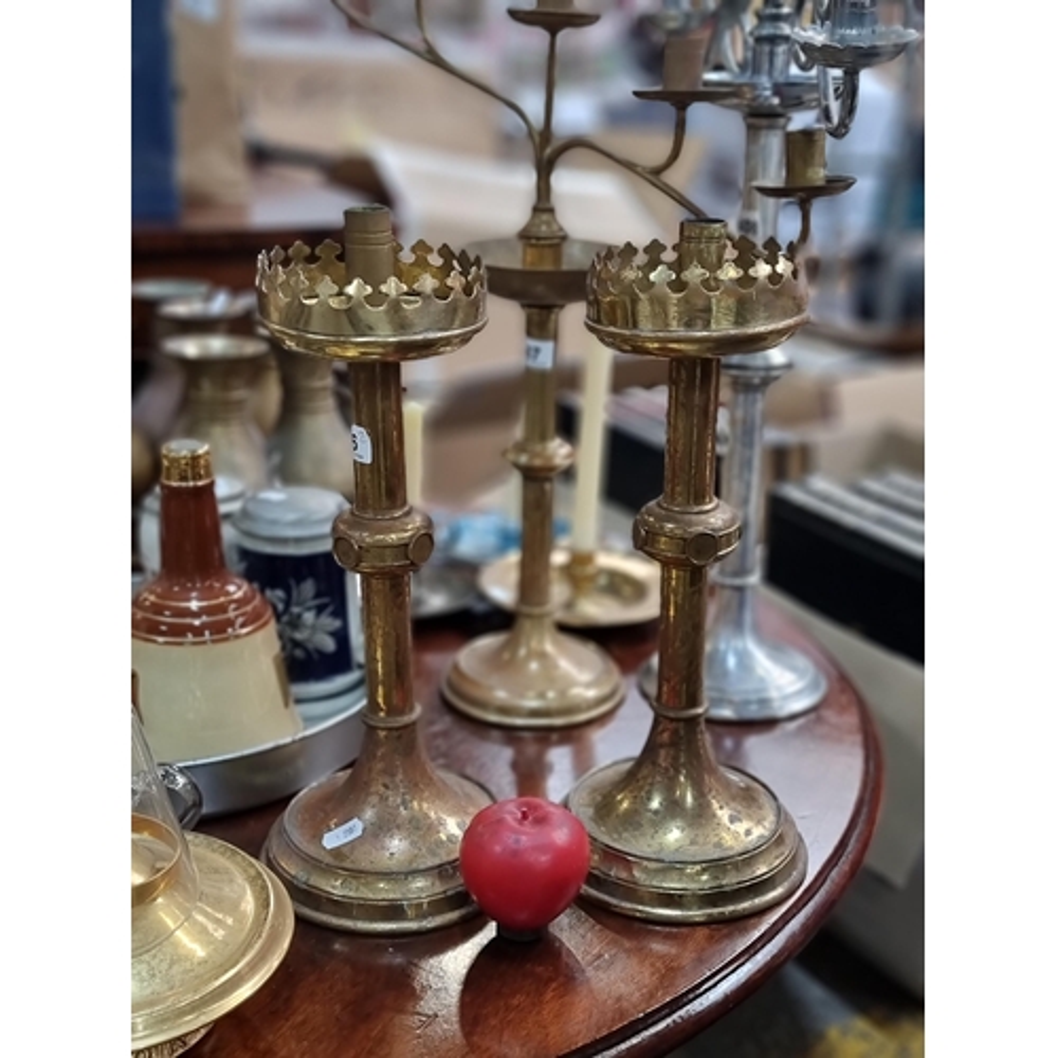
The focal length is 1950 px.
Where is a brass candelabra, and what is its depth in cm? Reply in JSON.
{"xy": [392, 783], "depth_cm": 115.7}
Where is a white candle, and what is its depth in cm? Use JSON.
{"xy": [591, 445], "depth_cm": 155.0}
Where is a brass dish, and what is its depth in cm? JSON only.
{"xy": [210, 949], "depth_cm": 104.8}
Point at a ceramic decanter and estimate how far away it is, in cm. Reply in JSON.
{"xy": [204, 631], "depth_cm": 121.5}
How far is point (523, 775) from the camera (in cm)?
128.8
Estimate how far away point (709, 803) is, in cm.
116.1
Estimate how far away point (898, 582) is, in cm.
163.1
